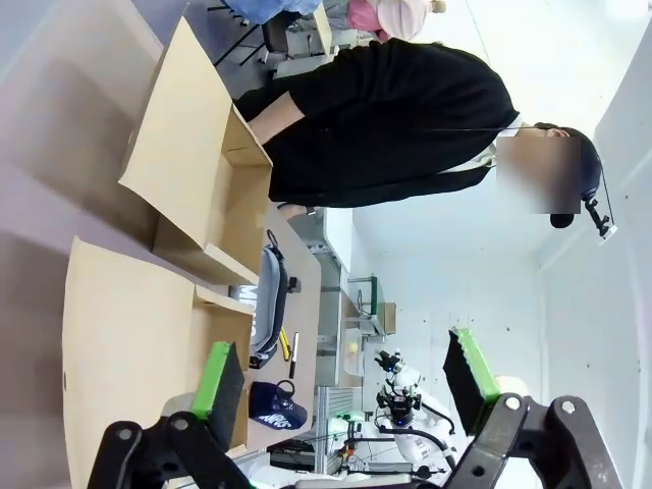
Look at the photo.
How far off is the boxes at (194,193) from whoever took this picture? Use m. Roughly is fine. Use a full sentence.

In camera coordinates, the boxes at (194,193) has a depth of 0.42 metres.

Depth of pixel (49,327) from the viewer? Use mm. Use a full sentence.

In this image, the depth of pixel (49,327) is roughly 296 millimetres.

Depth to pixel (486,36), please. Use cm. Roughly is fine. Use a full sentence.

The distance from the camera to pixel (486,36) is 215 centimetres.

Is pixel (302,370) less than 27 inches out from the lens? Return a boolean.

false

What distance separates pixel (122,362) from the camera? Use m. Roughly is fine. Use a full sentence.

Seen from the camera, pixel (122,362) lies at a depth of 0.29 metres.

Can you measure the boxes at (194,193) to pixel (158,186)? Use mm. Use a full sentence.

The distance separating the boxes at (194,193) and pixel (158,186) is roughly 84 millimetres.

